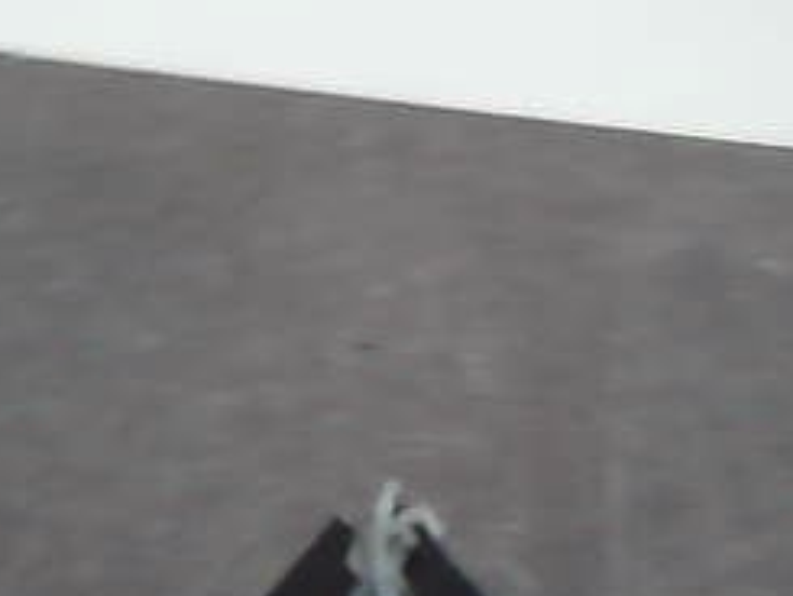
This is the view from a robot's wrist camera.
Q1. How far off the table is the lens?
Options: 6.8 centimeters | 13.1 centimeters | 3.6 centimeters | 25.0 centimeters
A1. 25.0 centimeters

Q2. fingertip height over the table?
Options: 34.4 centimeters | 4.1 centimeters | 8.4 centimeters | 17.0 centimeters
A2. 17.0 centimeters

